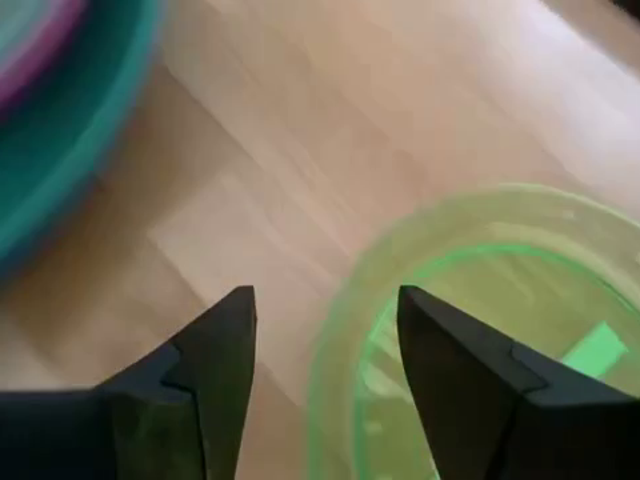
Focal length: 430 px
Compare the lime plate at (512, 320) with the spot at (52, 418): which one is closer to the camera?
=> spot at (52, 418)
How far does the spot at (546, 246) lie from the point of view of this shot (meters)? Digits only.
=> 0.165
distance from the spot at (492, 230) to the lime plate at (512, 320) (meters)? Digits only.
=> 0.033
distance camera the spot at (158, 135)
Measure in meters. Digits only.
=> 0.145
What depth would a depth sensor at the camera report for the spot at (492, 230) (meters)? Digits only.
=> 0.162
